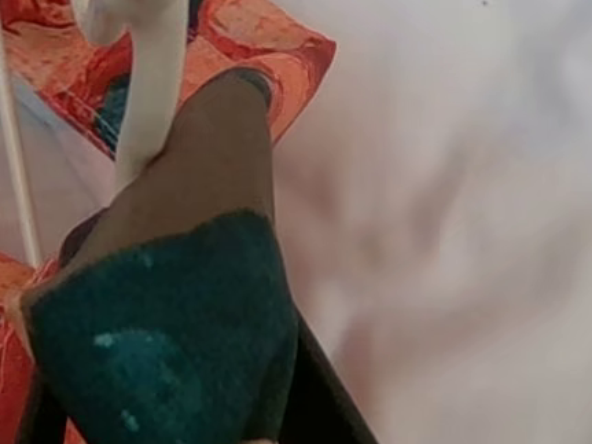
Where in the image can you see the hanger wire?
(157, 24)

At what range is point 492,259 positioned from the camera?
205 millimetres

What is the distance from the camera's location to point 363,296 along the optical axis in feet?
0.67

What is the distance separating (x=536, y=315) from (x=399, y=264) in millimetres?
30

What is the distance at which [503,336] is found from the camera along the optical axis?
0.20 meters

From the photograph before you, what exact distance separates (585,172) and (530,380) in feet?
0.15

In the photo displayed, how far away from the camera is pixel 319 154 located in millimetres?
208

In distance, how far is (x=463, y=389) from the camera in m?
0.20

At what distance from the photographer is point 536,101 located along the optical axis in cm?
20.9

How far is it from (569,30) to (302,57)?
2.34 inches

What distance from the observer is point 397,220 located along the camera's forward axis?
0.21m

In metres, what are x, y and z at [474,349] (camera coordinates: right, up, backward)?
(0.037, -0.028, -0.204)

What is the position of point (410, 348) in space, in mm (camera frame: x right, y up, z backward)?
(24, -28, -204)

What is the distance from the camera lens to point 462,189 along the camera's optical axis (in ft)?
0.68

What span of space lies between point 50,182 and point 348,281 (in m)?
0.07
